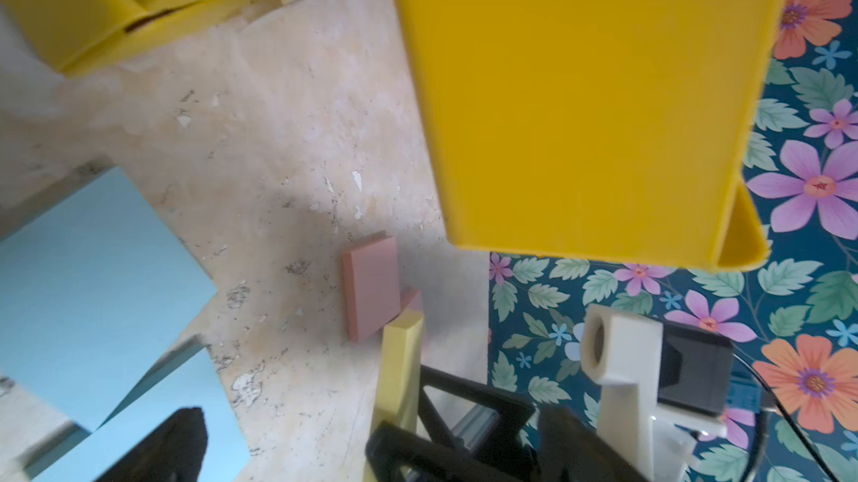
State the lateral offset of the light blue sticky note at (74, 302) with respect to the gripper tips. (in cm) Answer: 12.2 centimeters left
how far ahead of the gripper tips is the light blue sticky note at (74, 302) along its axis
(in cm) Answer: 5.2 centimeters
